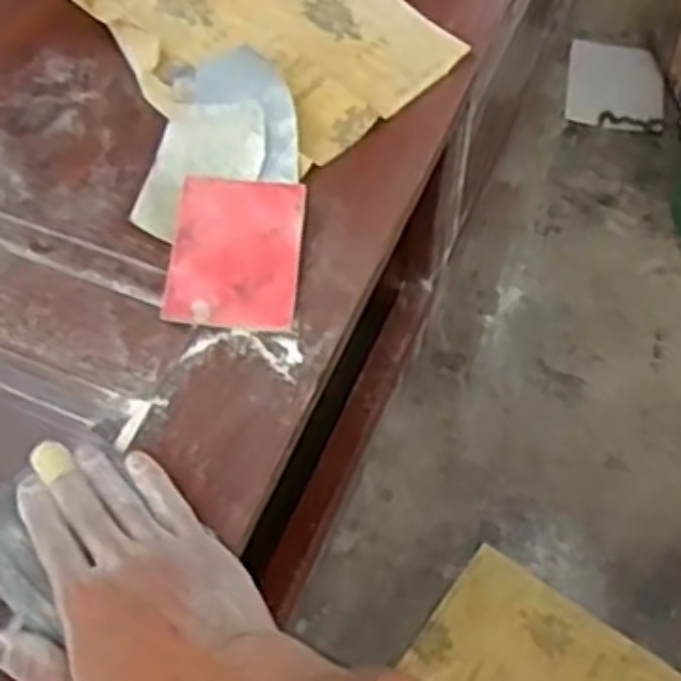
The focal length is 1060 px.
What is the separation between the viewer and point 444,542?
0.970 meters

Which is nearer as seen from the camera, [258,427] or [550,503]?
[258,427]

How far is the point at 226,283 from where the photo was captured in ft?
1.993

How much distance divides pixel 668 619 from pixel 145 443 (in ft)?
1.838

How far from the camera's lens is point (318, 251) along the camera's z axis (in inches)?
24.75

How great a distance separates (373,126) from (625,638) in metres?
0.507

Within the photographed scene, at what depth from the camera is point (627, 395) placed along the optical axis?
104.4cm

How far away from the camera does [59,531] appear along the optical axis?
509 millimetres

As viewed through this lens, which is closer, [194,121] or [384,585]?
[194,121]

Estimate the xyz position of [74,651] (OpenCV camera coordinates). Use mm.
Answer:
(-117, 137, 465)

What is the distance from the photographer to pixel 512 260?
44.59 inches

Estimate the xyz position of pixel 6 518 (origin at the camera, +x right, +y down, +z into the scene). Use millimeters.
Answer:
(-166, 89, 526)

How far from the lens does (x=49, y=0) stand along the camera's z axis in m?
0.720

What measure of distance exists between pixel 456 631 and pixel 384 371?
0.233 m

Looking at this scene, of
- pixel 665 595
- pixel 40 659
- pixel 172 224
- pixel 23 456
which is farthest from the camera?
pixel 665 595

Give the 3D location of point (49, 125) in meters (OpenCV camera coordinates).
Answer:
(-0.188, -0.140, 0.681)

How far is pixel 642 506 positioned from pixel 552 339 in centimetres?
19.2

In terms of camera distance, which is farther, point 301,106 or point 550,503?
point 550,503

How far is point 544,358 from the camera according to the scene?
1.065 meters

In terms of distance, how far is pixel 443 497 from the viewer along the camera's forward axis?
3.260 feet

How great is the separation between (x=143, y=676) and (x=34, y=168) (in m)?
0.345

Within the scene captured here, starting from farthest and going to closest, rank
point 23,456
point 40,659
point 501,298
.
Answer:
point 501,298
point 23,456
point 40,659

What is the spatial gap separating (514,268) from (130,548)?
718 millimetres
